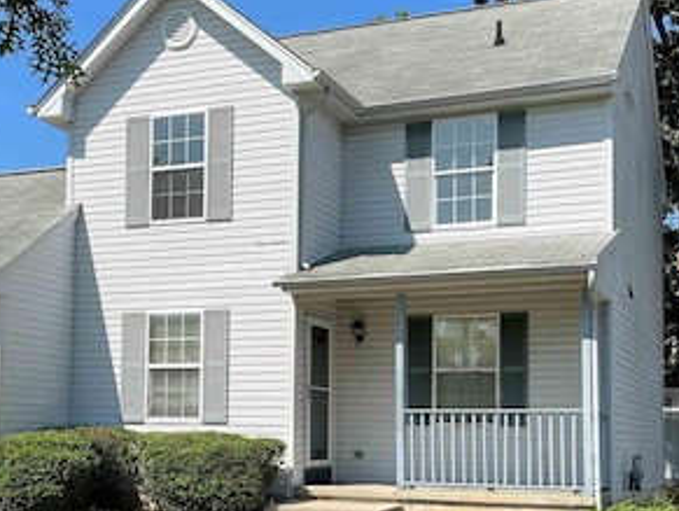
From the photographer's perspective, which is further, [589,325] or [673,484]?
[673,484]

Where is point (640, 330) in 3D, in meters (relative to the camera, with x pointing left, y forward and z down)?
(-5.05, 17.61, 1.29)

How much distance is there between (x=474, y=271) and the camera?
12.8 metres

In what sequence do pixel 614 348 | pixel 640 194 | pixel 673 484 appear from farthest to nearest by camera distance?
pixel 673 484 → pixel 640 194 → pixel 614 348

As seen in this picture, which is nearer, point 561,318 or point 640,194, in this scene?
point 561,318

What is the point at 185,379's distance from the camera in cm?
1450

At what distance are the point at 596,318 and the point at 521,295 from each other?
1.26 m

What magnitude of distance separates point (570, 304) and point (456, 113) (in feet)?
10.5

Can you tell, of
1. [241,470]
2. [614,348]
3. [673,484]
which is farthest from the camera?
[673,484]

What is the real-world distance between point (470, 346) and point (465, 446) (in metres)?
1.66

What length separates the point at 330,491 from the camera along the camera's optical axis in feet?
44.5

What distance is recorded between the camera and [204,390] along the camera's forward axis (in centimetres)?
1430

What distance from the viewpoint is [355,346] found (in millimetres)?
15088

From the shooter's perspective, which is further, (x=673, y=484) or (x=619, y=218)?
(x=673, y=484)

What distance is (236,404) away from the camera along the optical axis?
1412cm

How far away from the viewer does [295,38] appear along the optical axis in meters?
19.1

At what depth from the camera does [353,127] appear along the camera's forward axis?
15697mm

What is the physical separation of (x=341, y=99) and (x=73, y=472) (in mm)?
6420

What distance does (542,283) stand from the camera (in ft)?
44.1

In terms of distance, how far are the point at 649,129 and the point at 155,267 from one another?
31.1 feet

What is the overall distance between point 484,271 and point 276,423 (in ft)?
11.5

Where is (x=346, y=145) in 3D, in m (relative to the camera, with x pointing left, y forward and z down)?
(-0.09, 15.77, -1.64)

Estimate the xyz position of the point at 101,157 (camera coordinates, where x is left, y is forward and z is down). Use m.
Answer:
(3.62, 15.48, -1.48)
